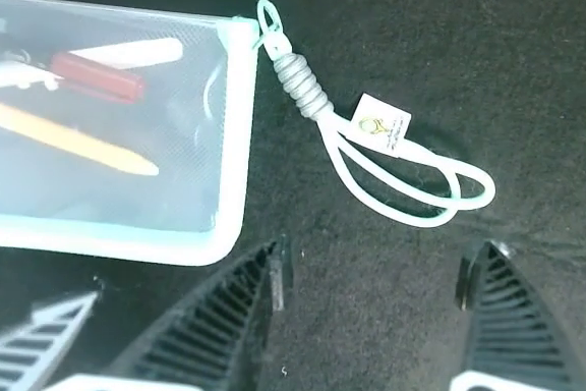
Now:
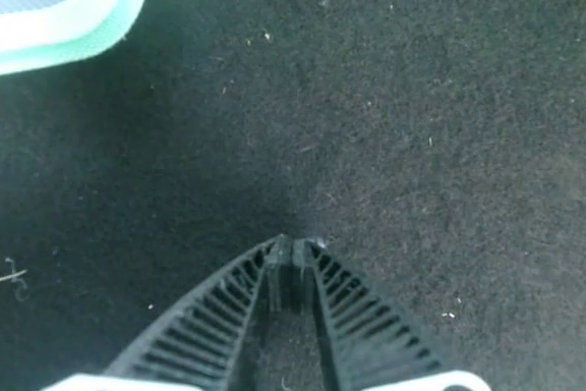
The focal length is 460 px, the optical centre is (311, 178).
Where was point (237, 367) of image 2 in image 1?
on the gripper
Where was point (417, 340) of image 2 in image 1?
on the gripper
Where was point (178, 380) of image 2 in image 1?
on the gripper
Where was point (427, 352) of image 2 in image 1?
on the gripper
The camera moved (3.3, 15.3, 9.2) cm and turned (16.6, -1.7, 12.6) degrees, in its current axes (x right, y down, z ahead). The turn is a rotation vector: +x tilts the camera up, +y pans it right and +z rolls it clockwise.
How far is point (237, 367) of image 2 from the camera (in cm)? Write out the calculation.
Same point in image 1: it moves with the camera, so can't triangulate
Depth: about 9.1 cm
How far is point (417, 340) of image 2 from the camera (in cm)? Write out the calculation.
Same point in image 1: it moves with the camera, so can't triangulate
Depth: about 9.2 cm
